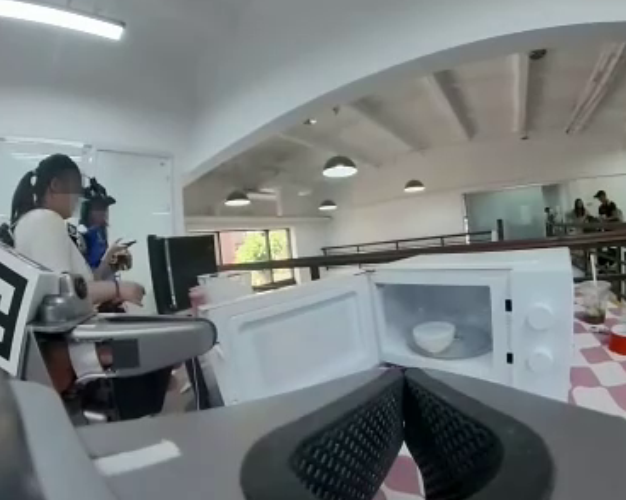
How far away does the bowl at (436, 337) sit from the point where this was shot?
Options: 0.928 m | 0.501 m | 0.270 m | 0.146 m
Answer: 0.501 m
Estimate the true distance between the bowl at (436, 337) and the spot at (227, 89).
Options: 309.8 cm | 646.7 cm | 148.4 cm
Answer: 309.8 cm
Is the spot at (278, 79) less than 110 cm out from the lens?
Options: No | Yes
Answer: No
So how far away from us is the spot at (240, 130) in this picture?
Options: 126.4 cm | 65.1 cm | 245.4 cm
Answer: 245.4 cm
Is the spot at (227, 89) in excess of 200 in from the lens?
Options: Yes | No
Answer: No
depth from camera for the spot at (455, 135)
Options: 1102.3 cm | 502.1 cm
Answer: 502.1 cm
